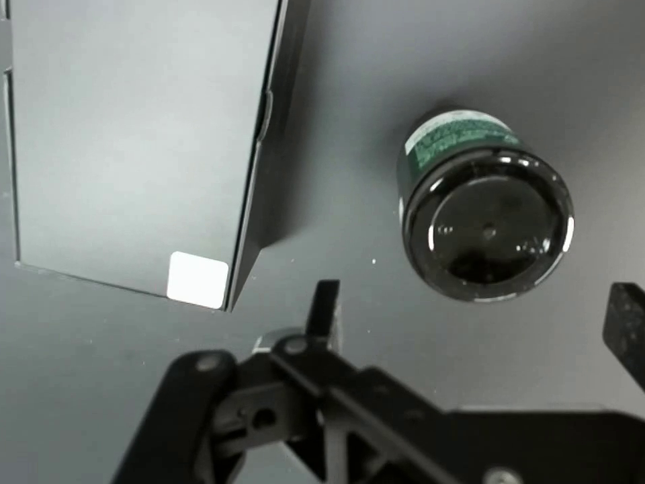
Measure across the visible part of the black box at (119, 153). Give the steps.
Actual size: about 9.9 cm
Edges: (14, 153), (250, 153)
Size in pixels = 250 - 14 = 236 px
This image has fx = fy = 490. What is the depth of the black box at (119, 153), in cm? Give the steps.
Distance = focal length * actual size / size in pixels = 490 * 9.9 / 236 = 20.6 cm
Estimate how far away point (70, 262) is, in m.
0.231
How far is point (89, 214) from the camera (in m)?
0.220
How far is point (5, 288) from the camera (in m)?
0.327
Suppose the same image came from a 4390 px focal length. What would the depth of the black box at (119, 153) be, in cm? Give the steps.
Distance = focal length * actual size / size in pixels = 4390 * 9.9 / 236 = 184.2 cm
